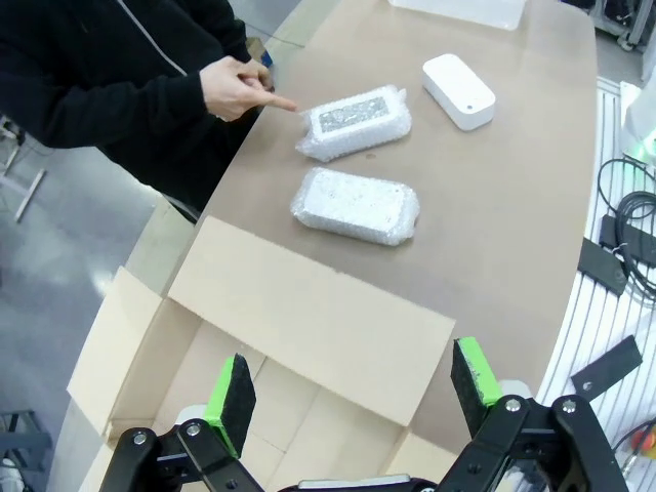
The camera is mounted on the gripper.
Prompt: How far is it from the bare clock at (458, 90) over to the darker wrapped clock at (356, 123)? Report lengths in meters. Format: JSON
Response: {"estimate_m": 0.175}

Prompt: What's the distance from my viewpoint to the darker wrapped clock at (356, 123)? Report lengths in meters. Format: JSON
Response: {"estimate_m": 0.545}

Prompt: Say which is more distant from the camera: the bare clock at (458, 90) or point (355, 60). Format: JSON
Response: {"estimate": "point (355, 60)"}

Prompt: How far is point (344, 385) from me, looking through this camera? Report lengths in meters. Format: JSON
Response: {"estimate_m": 0.372}

